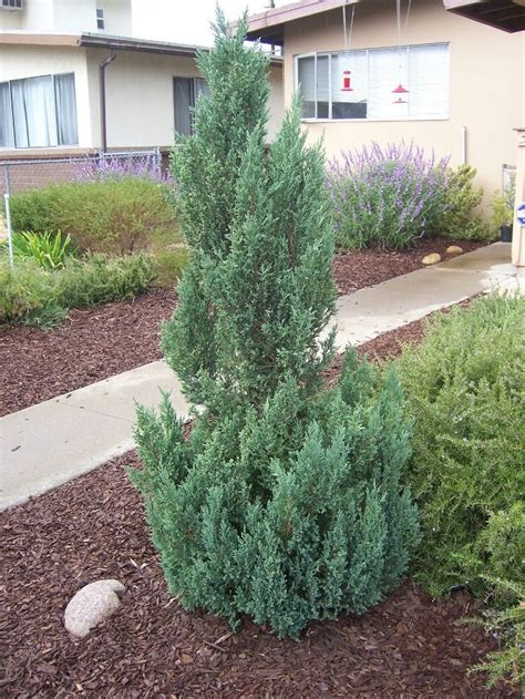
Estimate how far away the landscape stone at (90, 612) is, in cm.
308.6
